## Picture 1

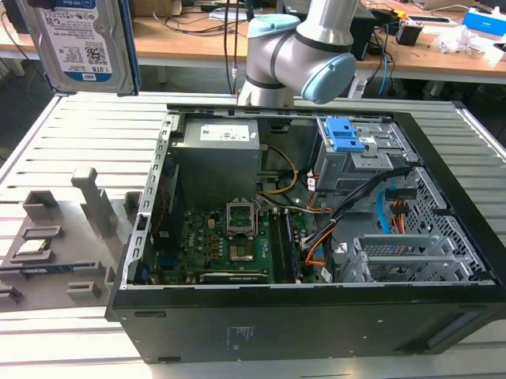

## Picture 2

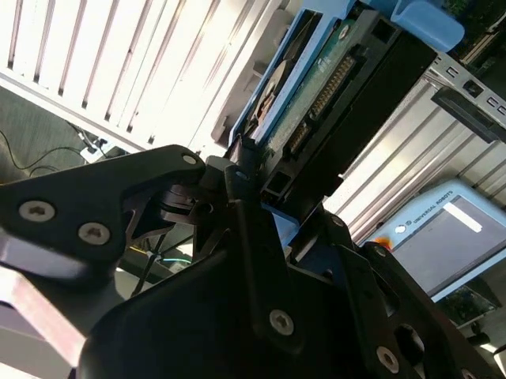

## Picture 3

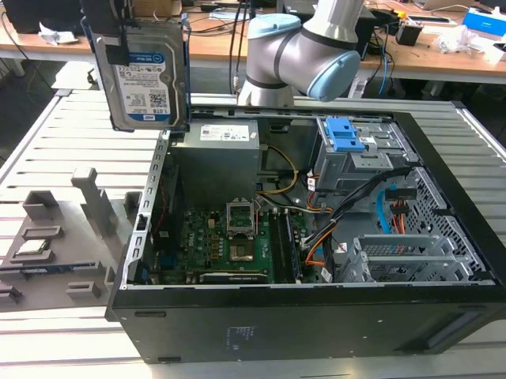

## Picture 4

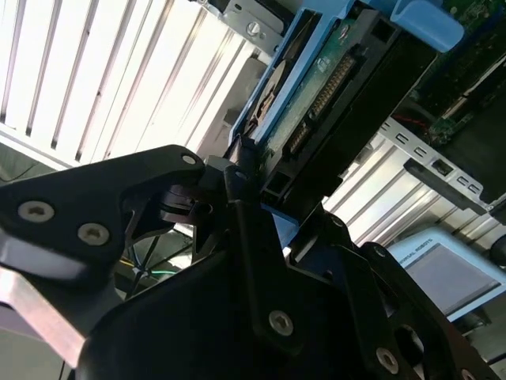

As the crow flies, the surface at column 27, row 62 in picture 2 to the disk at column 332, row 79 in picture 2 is 0.557 m.
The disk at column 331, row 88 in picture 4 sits 0.106 m from the camera.
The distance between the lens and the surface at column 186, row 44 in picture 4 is 0.402 m.
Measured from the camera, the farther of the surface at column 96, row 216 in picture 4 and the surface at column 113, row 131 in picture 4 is the surface at column 113, row 131 in picture 4.
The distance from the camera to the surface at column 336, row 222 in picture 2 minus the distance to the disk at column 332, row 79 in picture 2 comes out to 0.022 m.
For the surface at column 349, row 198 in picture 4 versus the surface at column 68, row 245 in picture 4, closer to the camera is the surface at column 68, row 245 in picture 4.
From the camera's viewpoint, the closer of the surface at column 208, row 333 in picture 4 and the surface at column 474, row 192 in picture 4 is the surface at column 208, row 333 in picture 4.
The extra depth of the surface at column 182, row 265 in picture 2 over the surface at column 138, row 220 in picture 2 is 1.728 m.
